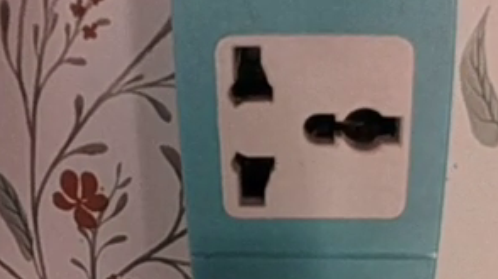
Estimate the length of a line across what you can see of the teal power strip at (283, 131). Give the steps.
True size ~ 4.8 cm
Edges: (180, 131), (449, 131)
Apparent size = 449 - 180 = 269 px
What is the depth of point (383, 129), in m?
0.102
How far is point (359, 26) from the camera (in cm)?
9.3
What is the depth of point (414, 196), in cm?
10.5
